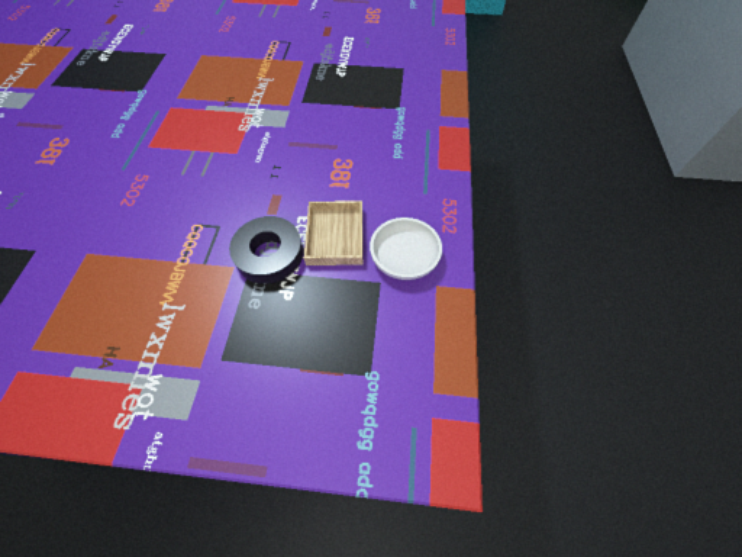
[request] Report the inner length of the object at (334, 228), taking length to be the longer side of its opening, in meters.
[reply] 0.07
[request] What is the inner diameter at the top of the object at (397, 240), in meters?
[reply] 0.07
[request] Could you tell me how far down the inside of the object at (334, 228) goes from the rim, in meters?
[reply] 0.01
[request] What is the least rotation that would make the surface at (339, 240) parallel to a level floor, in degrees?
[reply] 0
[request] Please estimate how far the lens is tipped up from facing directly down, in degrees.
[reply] 30
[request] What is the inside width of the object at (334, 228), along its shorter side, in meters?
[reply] 0.05
